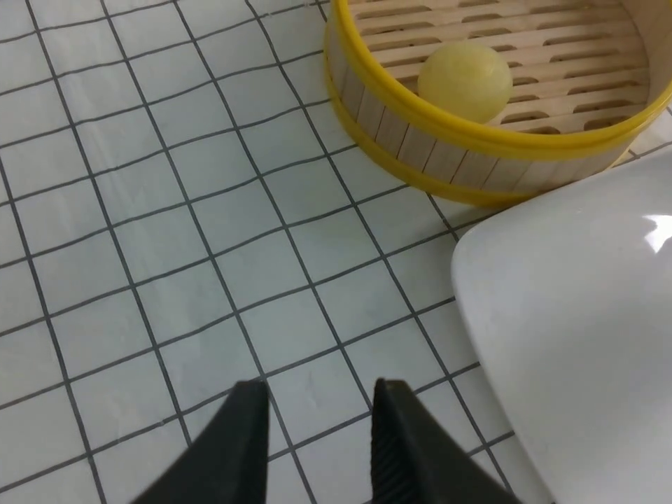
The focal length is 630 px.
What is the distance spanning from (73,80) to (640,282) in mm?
382

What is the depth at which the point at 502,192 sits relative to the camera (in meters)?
0.395

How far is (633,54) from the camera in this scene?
445 mm

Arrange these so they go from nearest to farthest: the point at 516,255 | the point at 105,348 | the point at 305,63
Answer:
the point at 105,348
the point at 516,255
the point at 305,63

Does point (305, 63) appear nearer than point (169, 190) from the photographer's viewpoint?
No

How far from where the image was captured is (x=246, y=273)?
0.369 metres

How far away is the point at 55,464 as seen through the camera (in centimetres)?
31.1

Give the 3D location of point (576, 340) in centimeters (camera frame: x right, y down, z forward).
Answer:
(13.7, 5.1, 37.2)

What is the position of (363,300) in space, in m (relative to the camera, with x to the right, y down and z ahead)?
(0.016, 0.029, 0.371)

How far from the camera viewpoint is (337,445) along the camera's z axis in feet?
1.092

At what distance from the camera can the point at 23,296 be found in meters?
0.347

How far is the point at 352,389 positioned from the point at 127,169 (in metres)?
0.194

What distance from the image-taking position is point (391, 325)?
36.6 cm

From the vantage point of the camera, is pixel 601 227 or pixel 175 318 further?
pixel 601 227

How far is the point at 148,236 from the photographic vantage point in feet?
1.220

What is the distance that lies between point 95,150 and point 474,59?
23.9 centimetres

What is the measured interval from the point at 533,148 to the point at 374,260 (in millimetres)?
109

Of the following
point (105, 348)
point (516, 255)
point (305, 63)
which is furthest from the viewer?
point (305, 63)

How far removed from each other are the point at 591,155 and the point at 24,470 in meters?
0.354

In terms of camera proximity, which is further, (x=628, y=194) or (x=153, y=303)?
(x=628, y=194)

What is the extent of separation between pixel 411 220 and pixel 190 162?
0.144 meters

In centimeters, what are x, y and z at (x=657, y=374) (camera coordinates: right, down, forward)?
(18.1, 7.0, 36.9)

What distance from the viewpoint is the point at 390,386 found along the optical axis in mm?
112
